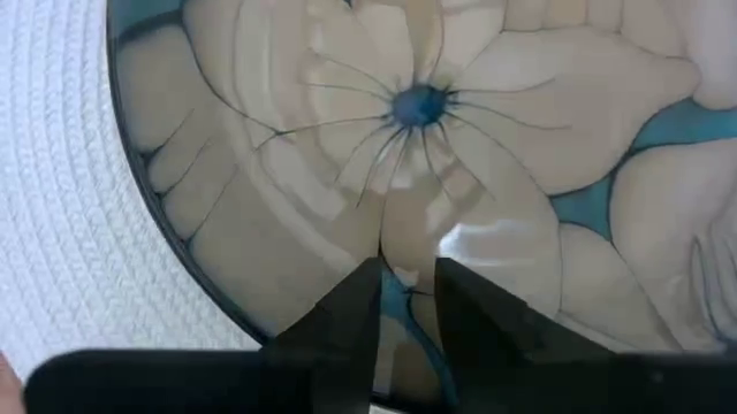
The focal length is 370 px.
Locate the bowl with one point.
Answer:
(346,139)

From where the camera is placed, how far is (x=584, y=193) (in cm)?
11.0

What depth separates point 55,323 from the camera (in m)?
0.12

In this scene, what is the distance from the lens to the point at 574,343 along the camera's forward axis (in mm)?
60

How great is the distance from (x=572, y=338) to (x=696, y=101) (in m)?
0.10

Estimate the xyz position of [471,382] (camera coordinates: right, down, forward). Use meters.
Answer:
(0.021, 0.036, 0.078)

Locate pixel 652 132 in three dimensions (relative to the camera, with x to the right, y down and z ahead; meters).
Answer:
(0.083, -0.023, 0.111)

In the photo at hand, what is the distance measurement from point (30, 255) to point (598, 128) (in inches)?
7.24

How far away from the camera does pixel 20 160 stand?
122 mm

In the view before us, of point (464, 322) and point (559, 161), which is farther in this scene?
point (559, 161)

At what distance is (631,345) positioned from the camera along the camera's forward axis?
11.1 cm

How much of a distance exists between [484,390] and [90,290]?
0.12m

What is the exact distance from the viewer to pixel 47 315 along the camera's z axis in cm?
12.1

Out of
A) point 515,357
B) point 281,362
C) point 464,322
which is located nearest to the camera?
point 281,362

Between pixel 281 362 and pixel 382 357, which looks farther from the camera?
pixel 382 357

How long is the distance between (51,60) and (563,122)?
6.51 inches

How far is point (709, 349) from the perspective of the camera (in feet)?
0.35

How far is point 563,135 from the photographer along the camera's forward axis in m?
0.11
